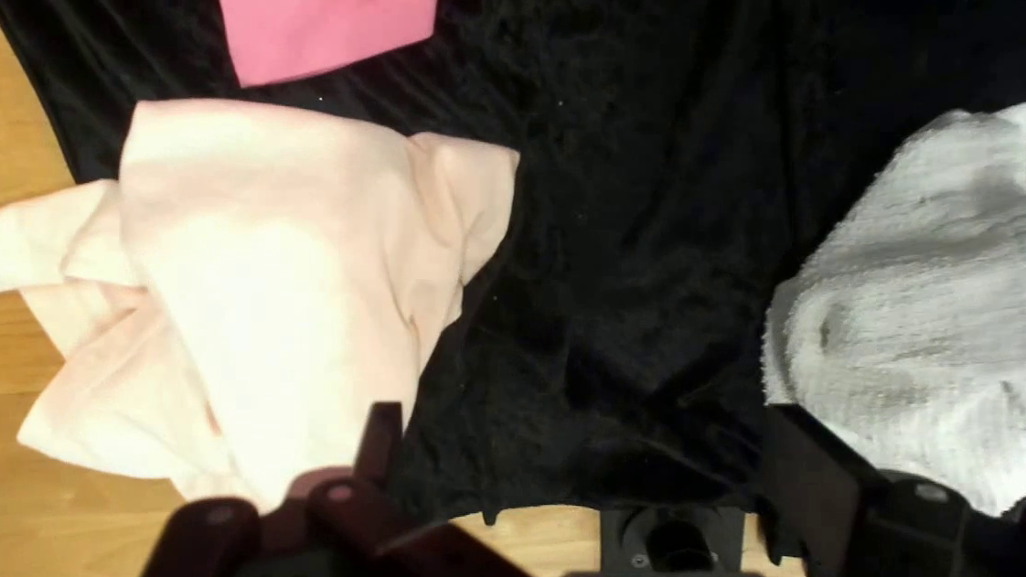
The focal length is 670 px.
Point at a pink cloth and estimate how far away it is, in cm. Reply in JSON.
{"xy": [238, 280], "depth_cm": 26.6}
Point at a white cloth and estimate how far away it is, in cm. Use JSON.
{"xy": [904, 316], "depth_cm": 26.4}
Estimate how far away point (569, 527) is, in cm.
37.4
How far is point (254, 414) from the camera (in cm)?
27.2
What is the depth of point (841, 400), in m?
0.291
